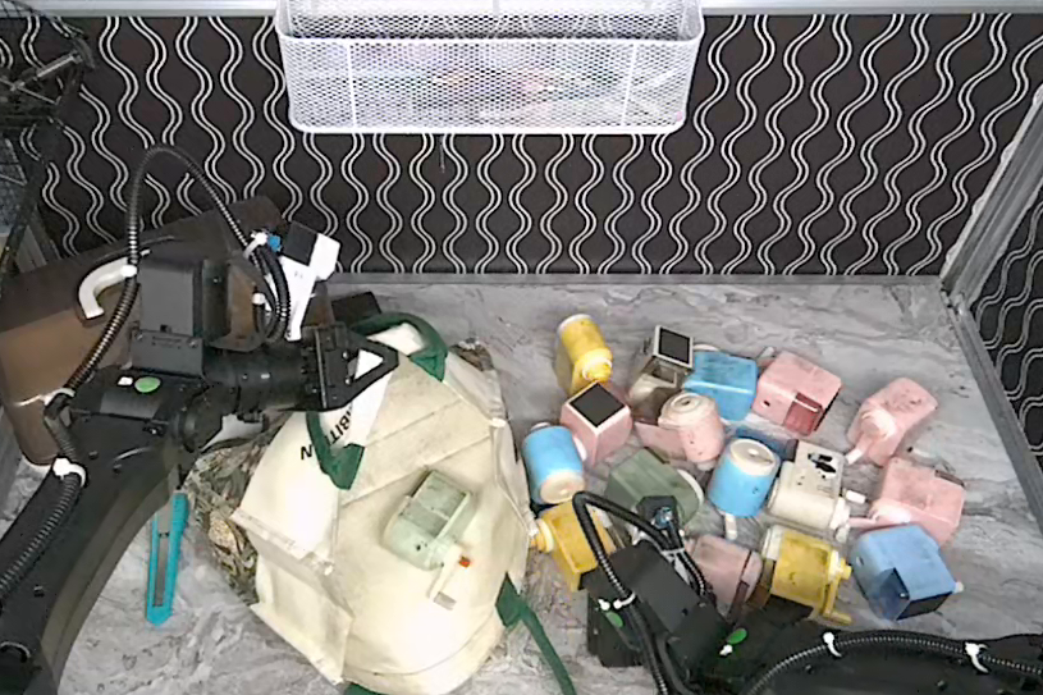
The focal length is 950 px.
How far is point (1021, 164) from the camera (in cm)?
109.5
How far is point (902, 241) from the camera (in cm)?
122.4
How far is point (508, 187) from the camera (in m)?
1.172
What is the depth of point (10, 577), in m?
0.483
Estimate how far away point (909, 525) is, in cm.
95.8
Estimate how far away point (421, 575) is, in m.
0.954
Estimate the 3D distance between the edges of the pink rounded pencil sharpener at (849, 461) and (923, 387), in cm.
10.9
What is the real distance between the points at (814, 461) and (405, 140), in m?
0.583
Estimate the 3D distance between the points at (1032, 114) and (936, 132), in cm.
9.8
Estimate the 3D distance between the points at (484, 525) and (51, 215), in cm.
67.2
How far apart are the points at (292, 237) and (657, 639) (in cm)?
41.0
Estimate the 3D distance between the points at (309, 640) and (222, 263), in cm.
35.6
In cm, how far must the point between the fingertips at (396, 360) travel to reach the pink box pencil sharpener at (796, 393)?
49.5
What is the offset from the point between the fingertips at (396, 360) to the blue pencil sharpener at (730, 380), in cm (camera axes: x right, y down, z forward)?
35.5, 1.7, 25.2
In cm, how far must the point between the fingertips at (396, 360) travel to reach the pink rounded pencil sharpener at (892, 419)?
54.7
